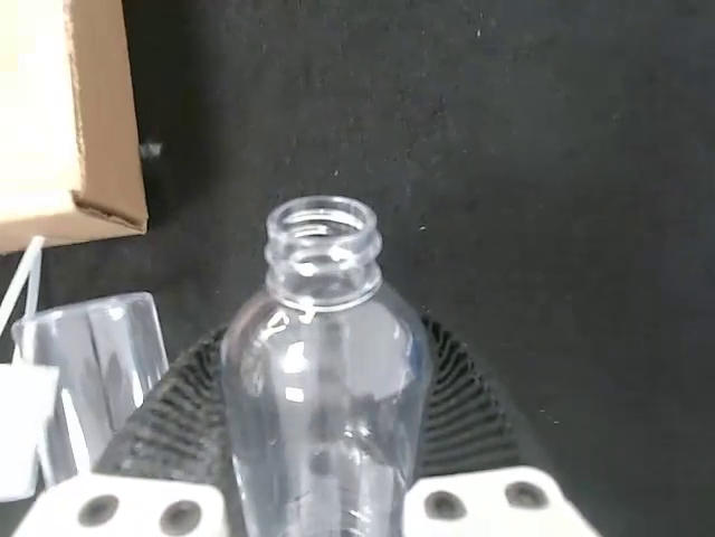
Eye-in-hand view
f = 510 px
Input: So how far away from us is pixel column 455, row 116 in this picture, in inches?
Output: 8.0
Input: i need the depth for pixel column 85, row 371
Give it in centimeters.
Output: 18.1
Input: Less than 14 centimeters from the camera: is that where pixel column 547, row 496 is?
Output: Yes
